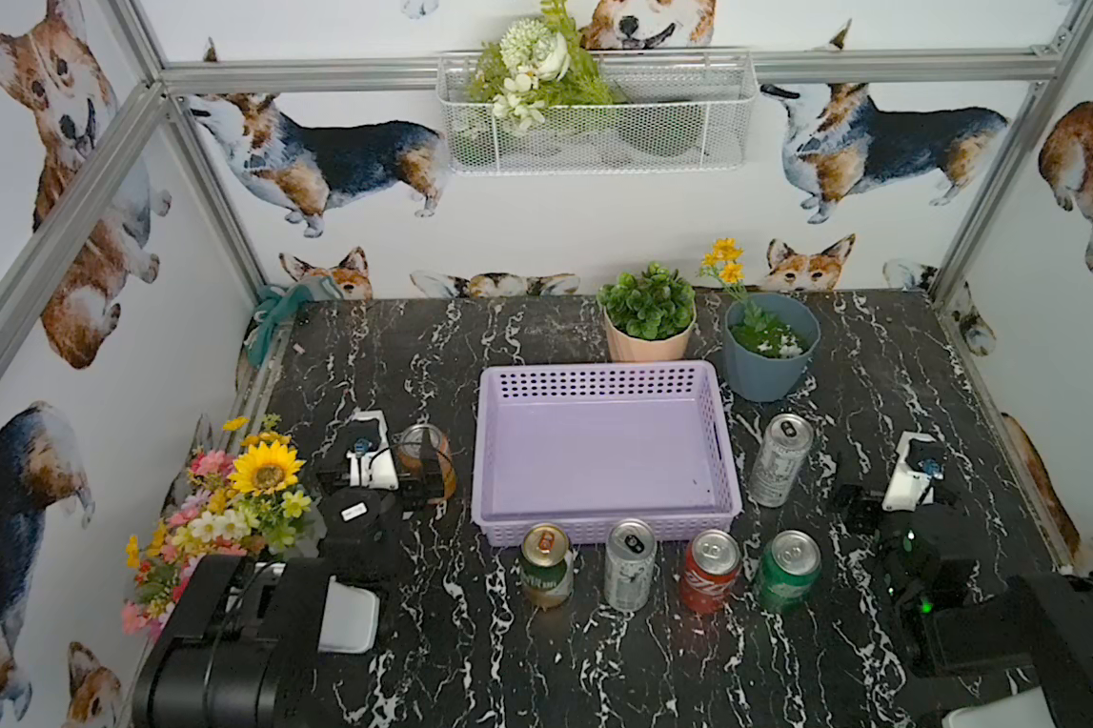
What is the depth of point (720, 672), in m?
0.85
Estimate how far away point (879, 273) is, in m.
1.27
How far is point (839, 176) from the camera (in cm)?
110.6
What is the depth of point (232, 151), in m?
1.04
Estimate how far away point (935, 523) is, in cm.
71.1
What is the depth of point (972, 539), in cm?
95.3
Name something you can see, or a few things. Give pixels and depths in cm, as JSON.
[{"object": "red cola can", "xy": [713, 558], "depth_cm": 81.6}, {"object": "green and red can", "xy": [547, 560], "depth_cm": 82.4}, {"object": "silver grey can", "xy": [629, 577], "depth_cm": 80.4}, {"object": "green soda can", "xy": [791, 561], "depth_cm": 81.4}, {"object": "white flower fern bouquet", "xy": [540, 62], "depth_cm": 78.8}, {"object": "purple plastic basket", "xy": [589, 452], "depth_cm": 104.1}]
